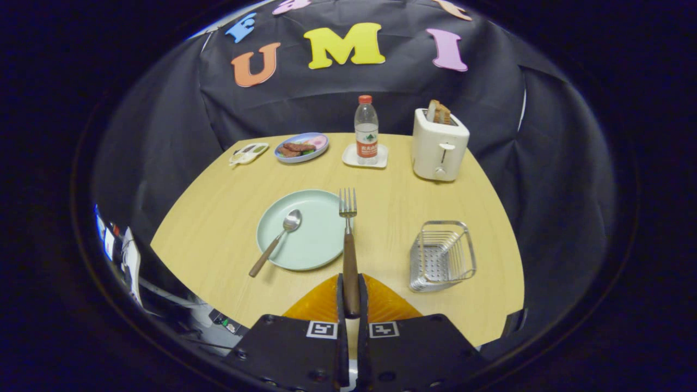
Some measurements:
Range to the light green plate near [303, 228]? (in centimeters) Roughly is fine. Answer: Approximately 35 cm
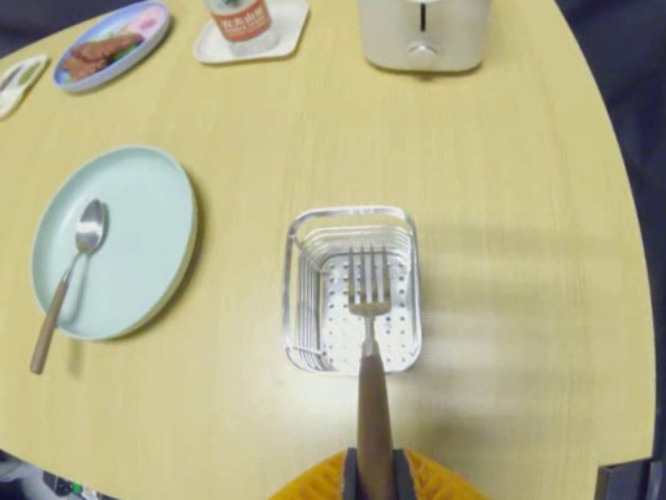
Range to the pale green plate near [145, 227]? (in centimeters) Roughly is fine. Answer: Approximately 38 cm
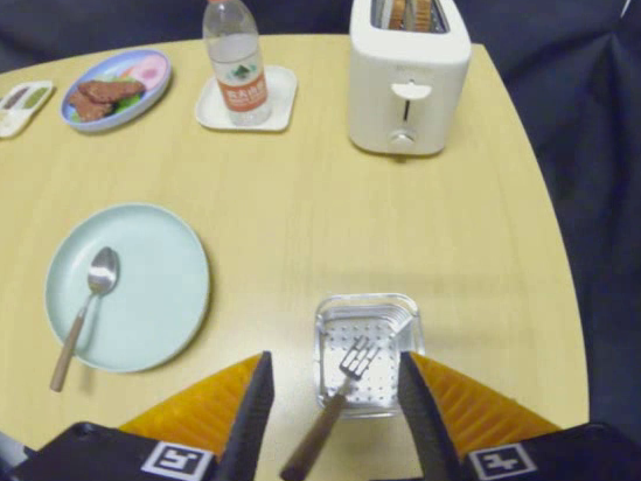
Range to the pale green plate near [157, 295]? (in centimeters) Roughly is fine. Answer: Approximately 36 cm
